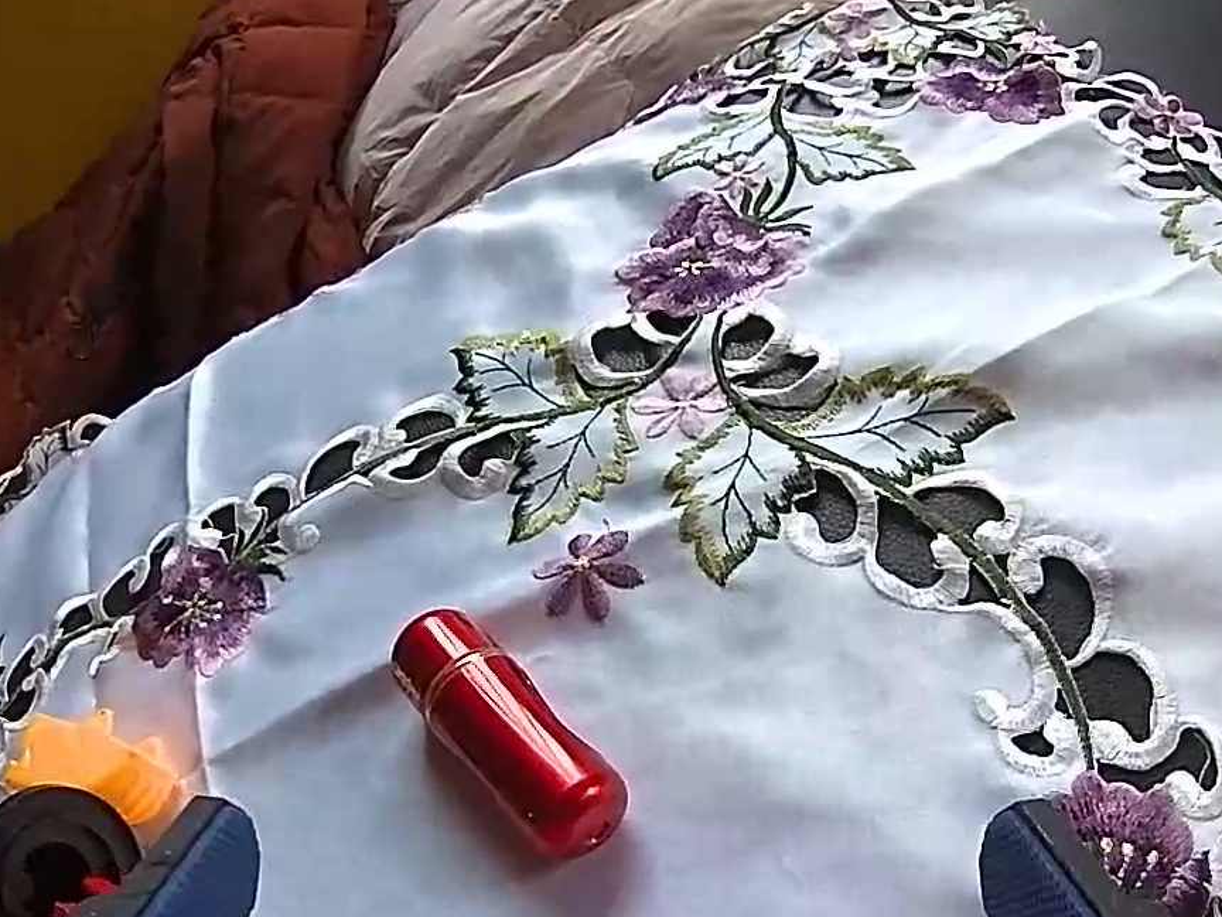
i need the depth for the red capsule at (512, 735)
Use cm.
The red capsule at (512, 735) sits about 19 centimeters away.
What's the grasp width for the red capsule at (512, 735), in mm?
24 millimeters
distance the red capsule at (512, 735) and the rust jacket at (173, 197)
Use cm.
They're about 50 centimeters apart.
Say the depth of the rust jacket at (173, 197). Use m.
The depth is 0.50 meters.
